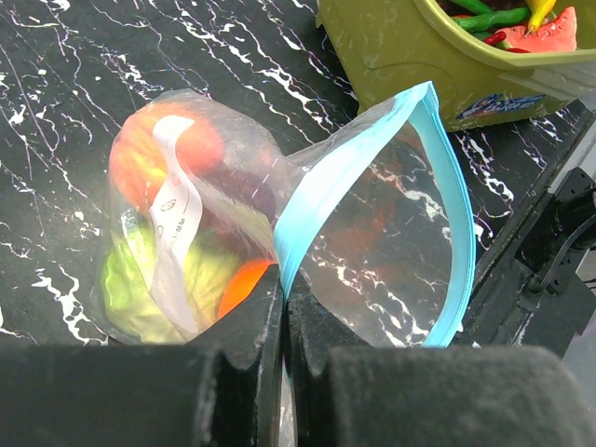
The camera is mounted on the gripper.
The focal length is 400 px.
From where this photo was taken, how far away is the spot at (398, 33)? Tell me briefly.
About 36.6 cm.
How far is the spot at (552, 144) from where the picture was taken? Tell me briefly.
It's about 57.7 cm away.
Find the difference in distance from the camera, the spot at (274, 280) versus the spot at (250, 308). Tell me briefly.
2.4 cm behind.
